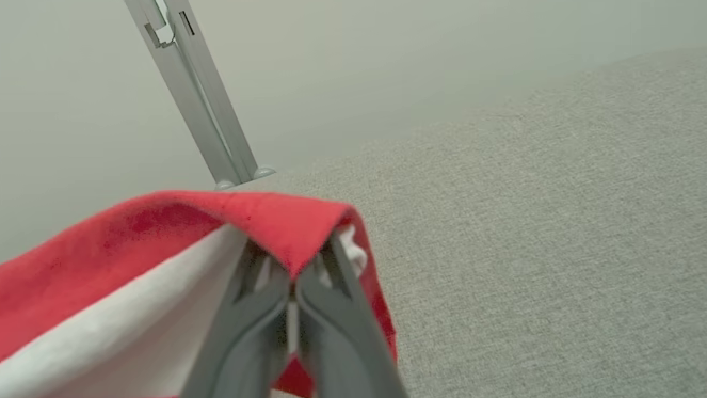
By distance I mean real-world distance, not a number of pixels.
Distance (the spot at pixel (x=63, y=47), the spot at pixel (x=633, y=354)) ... 74 centimeters
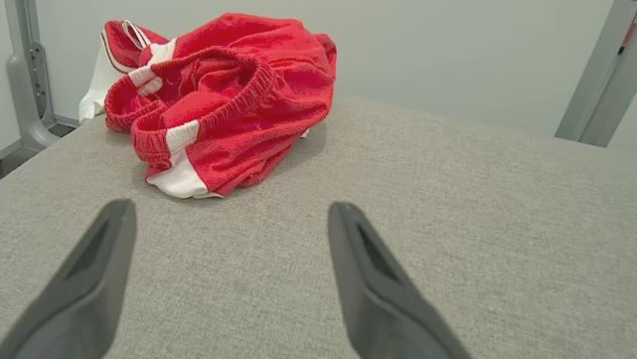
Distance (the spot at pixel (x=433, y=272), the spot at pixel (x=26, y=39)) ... 90 centimeters
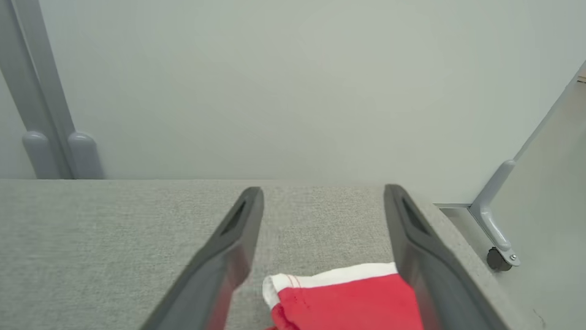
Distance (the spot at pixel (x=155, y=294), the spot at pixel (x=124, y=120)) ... 42 centimeters
